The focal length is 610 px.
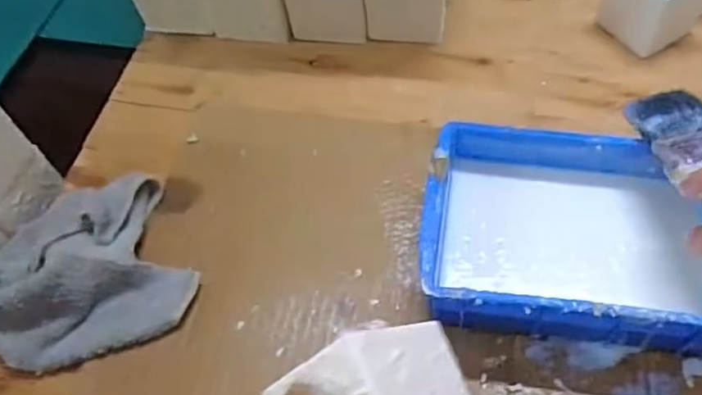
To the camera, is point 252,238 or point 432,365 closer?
point 432,365

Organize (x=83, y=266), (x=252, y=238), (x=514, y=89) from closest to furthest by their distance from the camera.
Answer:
(x=83, y=266)
(x=252, y=238)
(x=514, y=89)

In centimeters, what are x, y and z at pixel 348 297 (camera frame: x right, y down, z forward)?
(-0.1, 7.1, 42.9)

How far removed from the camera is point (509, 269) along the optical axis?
1.300ft

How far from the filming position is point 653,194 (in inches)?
16.14

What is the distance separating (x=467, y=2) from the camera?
58.6 cm

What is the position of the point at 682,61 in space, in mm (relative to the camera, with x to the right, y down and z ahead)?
(303, -125, 529)

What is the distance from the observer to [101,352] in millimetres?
425

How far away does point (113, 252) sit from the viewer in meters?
0.437

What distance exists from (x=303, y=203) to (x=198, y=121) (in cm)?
12.8

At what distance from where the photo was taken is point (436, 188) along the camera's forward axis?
0.394 m

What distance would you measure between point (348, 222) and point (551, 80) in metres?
0.230

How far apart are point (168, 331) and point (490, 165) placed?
25.3cm

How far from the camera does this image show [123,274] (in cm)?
43.3

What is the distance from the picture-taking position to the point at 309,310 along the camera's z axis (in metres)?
0.428

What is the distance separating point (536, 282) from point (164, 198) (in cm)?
29.0

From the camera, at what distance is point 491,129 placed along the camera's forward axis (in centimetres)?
42.8

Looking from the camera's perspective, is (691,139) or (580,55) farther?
(580,55)

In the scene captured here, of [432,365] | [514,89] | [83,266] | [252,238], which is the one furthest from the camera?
[514,89]

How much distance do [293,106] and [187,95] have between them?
95mm

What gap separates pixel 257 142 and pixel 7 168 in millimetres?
180

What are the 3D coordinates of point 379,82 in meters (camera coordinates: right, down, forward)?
(0.027, -0.101, 0.542)

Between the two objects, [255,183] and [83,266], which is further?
[255,183]
